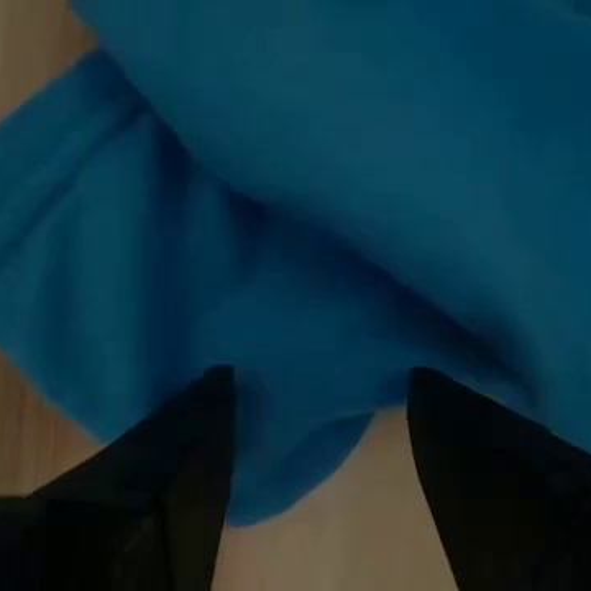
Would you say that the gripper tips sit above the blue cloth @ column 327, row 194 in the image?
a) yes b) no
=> b) no
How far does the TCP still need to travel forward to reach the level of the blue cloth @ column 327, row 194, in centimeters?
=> 1.0 centimeters.
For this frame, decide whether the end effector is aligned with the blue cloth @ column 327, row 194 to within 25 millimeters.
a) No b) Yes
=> a) No
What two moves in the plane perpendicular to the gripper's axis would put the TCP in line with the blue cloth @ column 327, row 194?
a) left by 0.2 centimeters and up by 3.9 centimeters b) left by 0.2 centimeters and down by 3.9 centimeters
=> a) left by 0.2 centimeters and up by 3.9 centimeters
